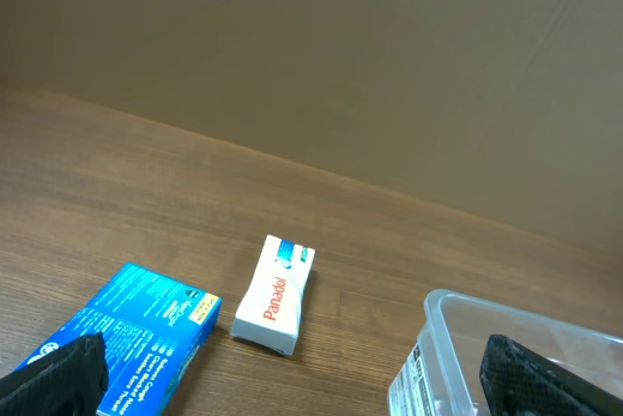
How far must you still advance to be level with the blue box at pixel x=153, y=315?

5.2 in

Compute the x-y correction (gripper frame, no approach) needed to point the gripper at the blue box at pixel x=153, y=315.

3.7 in to the left, 4.0 in down

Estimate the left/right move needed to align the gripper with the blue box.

3.7 in to the left

